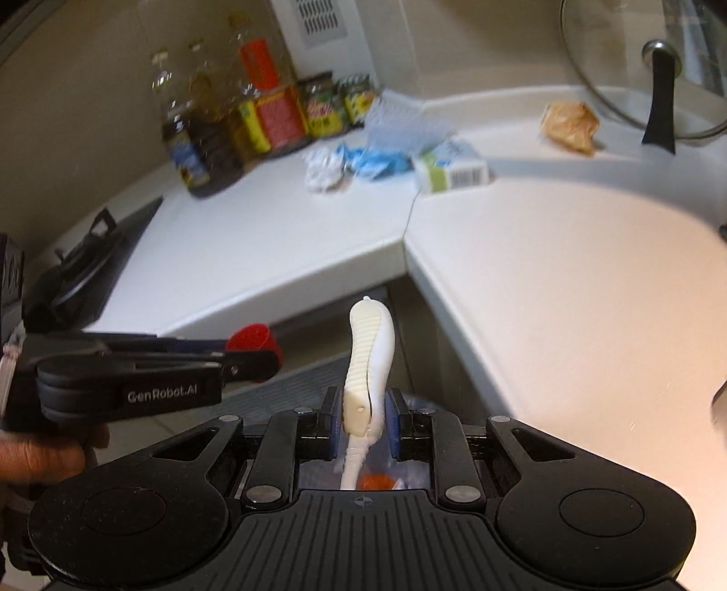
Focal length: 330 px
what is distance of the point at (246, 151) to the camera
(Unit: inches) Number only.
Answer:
22.7
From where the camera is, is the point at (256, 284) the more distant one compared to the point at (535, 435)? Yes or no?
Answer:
Yes
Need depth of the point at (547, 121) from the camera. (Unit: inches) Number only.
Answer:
13.9
